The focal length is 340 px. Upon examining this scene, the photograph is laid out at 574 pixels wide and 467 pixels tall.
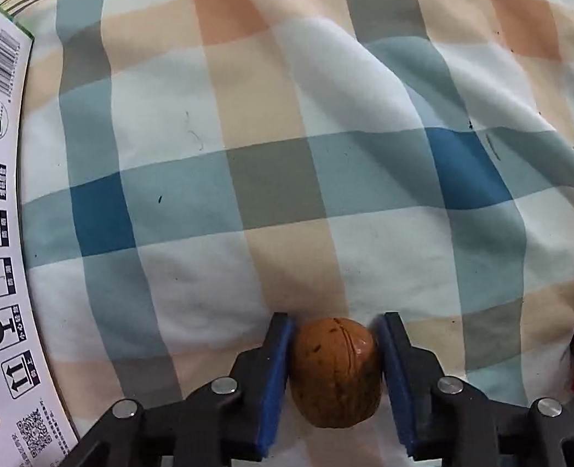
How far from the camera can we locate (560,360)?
11.2 cm

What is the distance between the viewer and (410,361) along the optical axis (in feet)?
0.28

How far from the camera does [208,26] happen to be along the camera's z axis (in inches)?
4.44

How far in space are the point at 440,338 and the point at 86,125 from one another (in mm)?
167

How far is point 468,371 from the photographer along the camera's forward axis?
114 millimetres

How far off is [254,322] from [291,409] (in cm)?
3.8

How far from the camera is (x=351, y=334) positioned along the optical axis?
0.331 ft

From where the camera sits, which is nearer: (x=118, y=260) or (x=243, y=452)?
(x=243, y=452)

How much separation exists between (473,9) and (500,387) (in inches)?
6.58

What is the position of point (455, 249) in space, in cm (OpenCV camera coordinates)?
(6.2, 0.6, 11.3)

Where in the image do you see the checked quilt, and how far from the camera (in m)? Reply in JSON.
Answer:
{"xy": [385, 134], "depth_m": 0.111}

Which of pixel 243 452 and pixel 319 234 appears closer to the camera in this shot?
pixel 243 452

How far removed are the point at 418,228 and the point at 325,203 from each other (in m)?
0.03

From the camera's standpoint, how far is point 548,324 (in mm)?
111

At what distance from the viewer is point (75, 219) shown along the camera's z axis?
119mm

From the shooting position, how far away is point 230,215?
11.7 cm

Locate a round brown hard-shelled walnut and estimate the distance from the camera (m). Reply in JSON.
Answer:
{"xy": [335, 372], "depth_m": 0.094}

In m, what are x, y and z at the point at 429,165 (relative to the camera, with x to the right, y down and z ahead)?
(0.050, -0.024, 0.111)
